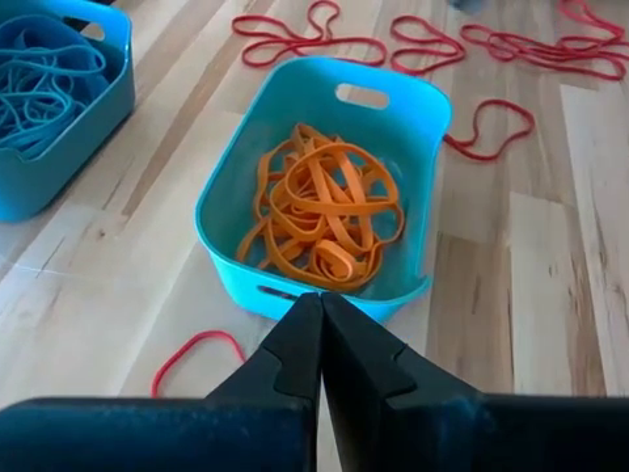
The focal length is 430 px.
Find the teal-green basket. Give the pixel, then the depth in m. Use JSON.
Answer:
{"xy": [257, 281], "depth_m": 0.170}

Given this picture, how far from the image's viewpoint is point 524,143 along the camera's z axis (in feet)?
1.047

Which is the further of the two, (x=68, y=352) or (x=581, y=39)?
(x=581, y=39)

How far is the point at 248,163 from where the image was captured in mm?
232

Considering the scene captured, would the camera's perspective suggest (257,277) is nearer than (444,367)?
Yes

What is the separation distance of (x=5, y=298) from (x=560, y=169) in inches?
13.91

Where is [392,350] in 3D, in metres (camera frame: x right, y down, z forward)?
(0.013, 0.020, 0.073)

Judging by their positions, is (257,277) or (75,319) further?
(75,319)

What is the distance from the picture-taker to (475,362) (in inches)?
8.48

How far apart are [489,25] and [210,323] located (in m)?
0.388

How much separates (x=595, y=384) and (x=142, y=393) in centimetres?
21.8

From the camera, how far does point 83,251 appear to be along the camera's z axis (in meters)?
0.228

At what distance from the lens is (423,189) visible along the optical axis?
23.5 centimetres

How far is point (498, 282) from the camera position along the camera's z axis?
0.804 ft

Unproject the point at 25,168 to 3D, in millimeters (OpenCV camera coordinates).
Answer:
(-148, -35, 206)

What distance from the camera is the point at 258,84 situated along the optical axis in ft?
1.088

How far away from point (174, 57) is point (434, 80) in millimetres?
214

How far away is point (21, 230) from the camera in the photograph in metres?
0.231
